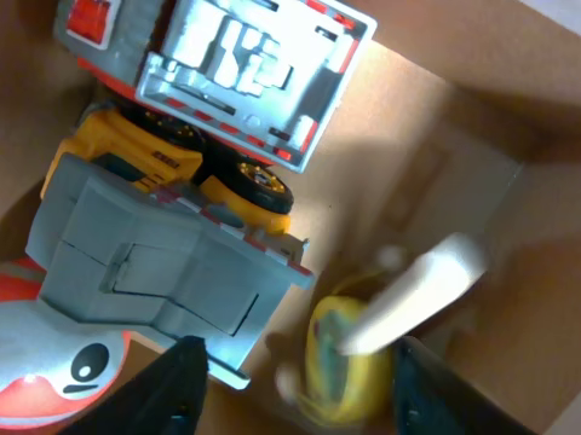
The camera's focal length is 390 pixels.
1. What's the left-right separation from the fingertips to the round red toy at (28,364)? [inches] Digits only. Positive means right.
-3.1
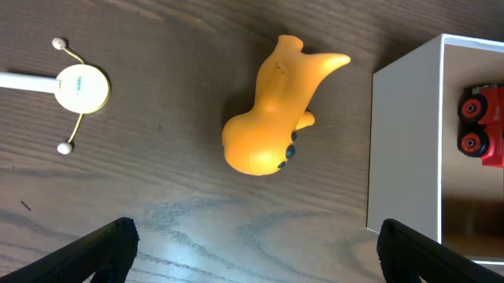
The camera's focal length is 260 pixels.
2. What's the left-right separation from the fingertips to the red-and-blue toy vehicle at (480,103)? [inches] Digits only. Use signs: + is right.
10.4
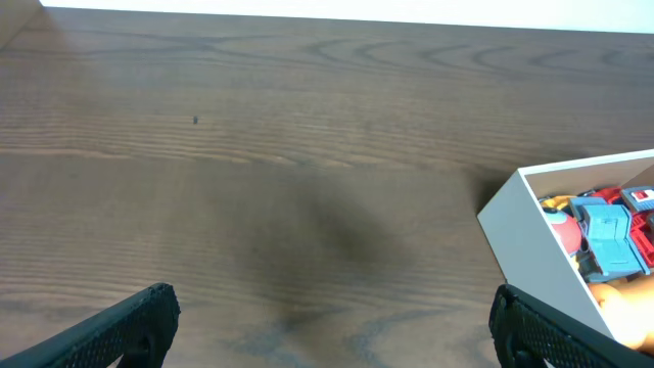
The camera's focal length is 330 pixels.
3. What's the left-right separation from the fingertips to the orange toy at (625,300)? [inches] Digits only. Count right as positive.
10.1
